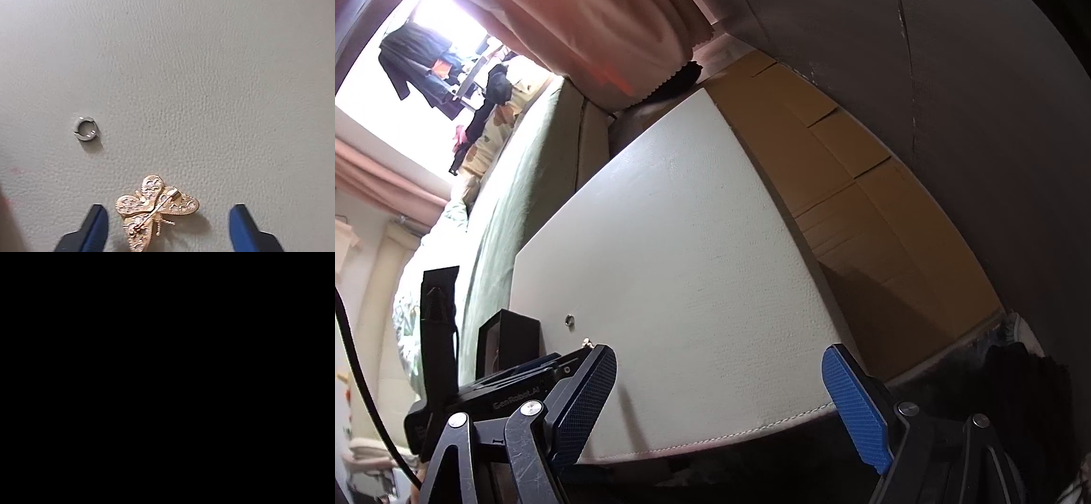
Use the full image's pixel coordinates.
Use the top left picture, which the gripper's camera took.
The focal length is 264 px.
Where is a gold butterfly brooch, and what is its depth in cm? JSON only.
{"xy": [156, 213], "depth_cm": 12.7}
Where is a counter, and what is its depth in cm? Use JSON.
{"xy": [208, 36], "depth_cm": 15.7}
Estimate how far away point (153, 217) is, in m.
0.126
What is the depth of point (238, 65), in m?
0.154
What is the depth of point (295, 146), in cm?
14.5
